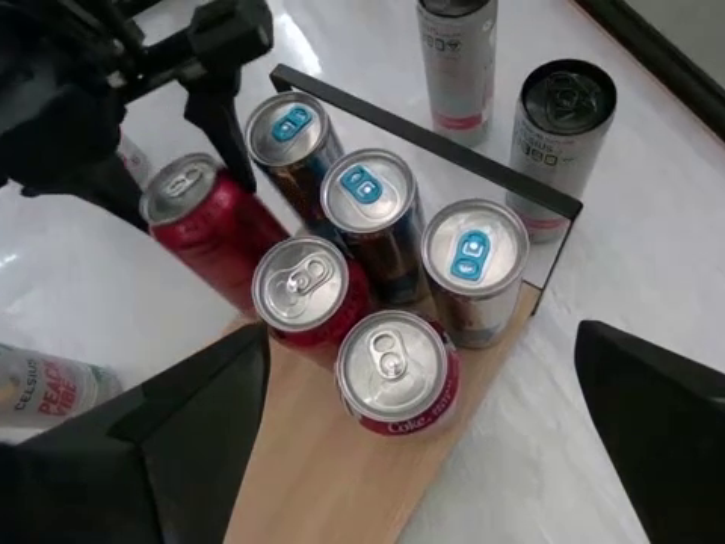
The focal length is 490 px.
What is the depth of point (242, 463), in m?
0.09
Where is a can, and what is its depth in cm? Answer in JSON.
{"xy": [215, 225], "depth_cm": 27.2}
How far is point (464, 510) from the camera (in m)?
0.36
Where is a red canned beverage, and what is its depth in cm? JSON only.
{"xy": [311, 295], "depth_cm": 25.9}
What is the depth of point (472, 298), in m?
0.24
